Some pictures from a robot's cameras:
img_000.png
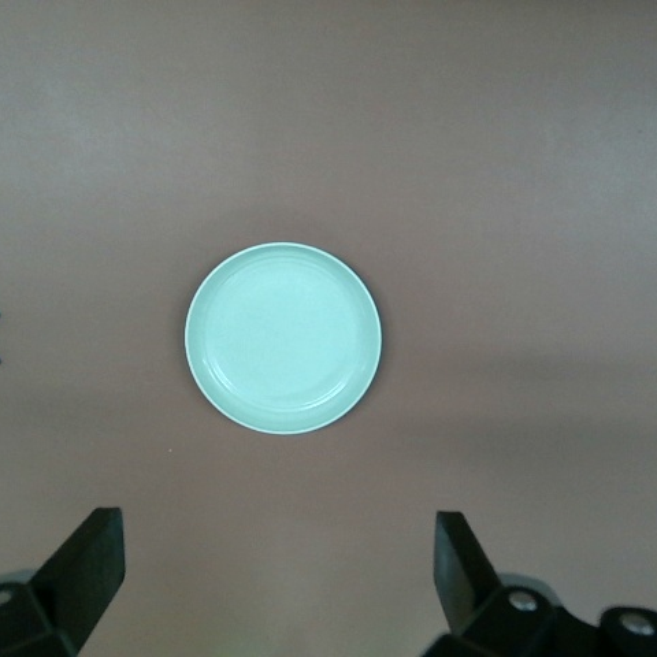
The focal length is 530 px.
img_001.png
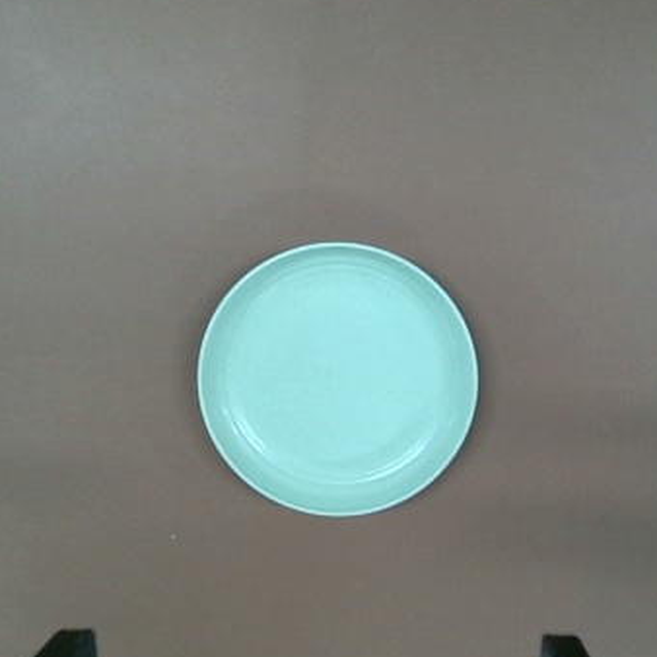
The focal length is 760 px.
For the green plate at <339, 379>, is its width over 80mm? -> yes
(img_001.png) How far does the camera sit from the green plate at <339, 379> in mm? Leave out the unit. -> 554
